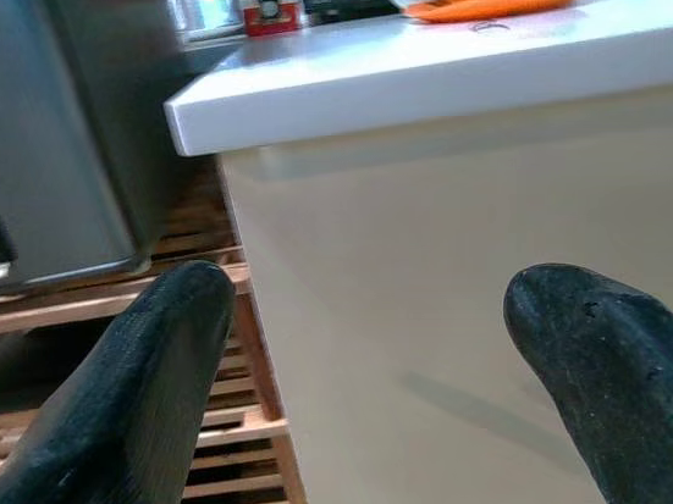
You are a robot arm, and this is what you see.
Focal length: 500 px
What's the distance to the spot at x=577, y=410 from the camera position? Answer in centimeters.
Estimated at 8.3 centimeters.

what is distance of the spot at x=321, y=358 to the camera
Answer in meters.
About 0.457 meters from the camera.

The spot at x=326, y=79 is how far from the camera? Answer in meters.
That's 0.320 meters.

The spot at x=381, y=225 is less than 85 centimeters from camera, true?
yes

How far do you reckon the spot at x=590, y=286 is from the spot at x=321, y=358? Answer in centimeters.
Roughly 39.2 centimeters in a straight line.

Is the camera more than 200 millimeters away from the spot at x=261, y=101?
yes

